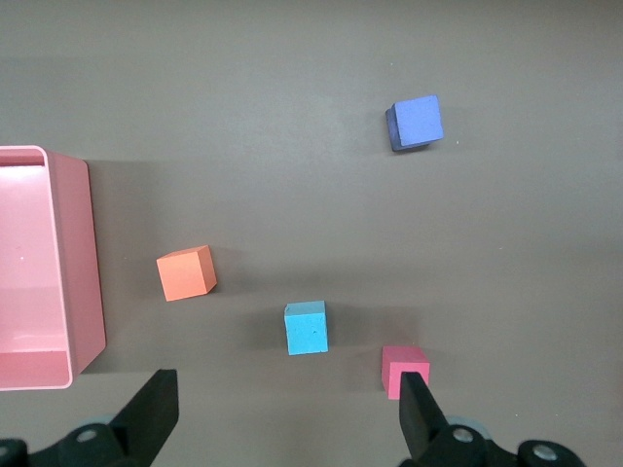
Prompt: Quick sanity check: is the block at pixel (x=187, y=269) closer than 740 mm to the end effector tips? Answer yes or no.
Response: Yes

